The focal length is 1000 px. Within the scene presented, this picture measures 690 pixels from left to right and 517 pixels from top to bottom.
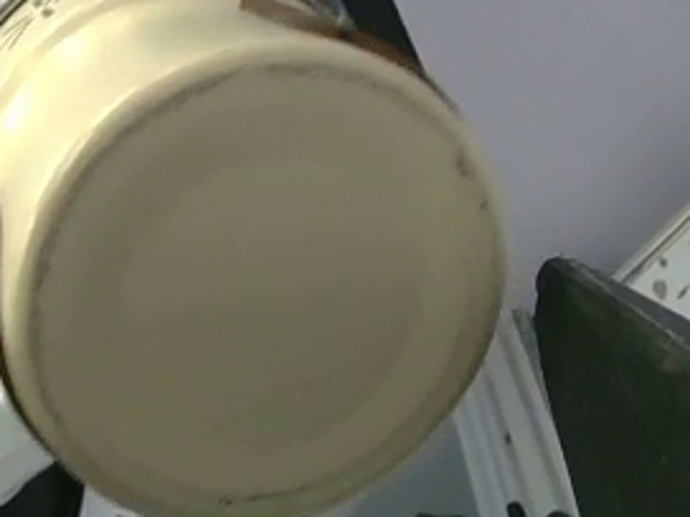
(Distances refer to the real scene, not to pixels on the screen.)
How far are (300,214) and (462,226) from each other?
22 millimetres

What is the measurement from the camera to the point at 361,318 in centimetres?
12.7

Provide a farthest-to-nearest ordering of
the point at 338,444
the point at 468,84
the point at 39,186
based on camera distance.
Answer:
the point at 468,84
the point at 338,444
the point at 39,186

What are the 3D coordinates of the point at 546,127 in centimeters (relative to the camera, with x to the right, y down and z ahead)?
(15.0, -9.9, 75.8)

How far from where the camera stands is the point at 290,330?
0.124 meters

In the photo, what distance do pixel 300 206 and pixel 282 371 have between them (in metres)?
0.022

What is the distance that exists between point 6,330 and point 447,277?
0.179 feet

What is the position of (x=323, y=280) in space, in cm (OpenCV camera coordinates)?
(-0.3, 0.2, 12.3)

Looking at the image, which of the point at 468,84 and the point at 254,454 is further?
the point at 468,84

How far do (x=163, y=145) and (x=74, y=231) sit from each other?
0.014 metres

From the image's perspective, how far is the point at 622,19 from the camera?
0.709 metres

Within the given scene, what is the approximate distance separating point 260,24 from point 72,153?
0.092ft

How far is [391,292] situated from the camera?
0.416 ft

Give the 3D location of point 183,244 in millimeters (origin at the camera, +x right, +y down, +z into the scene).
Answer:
(-19, -2, 115)

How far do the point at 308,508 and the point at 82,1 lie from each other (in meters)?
0.079

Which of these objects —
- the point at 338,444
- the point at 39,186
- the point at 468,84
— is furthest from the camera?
the point at 468,84

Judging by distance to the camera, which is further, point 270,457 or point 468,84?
point 468,84

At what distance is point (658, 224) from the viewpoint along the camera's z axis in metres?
0.819

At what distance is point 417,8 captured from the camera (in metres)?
0.687

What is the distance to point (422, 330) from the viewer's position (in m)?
0.130

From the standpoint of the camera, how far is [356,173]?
0.119m

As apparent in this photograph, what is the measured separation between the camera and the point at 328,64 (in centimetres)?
11.3
